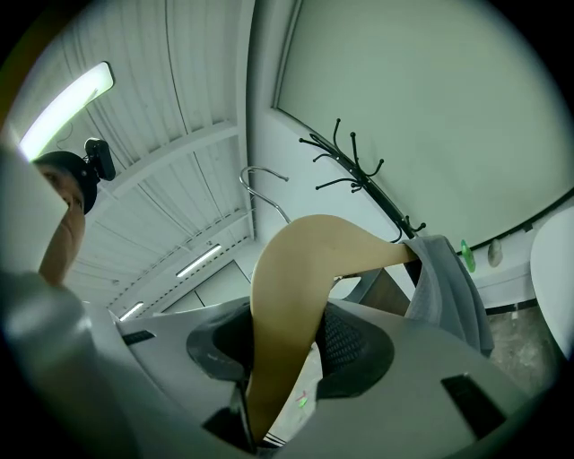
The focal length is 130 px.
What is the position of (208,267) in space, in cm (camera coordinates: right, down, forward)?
(-266.8, 130.9, 406.0)

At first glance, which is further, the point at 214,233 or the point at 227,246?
the point at 227,246

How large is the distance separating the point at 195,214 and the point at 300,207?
1.795 m

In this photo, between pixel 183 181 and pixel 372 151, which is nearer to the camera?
pixel 372 151

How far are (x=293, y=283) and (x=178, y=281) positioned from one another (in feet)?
16.404

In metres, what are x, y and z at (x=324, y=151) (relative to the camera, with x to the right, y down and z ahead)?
(0.269, -0.576, 0.922)

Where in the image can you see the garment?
(444, 288)

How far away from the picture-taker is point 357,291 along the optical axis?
1.016 meters

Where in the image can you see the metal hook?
[244,185]

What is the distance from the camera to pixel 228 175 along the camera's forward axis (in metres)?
1.911

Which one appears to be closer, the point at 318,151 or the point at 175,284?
the point at 318,151

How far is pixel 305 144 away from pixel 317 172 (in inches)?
9.45

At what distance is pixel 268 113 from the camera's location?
1052 mm

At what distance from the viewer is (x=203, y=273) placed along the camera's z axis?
396.4 centimetres

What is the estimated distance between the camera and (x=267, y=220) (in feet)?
9.188

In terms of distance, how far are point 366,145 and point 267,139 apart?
3.162 ft

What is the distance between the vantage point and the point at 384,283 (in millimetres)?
944

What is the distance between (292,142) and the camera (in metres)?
1.037

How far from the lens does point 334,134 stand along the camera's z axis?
61.5 cm
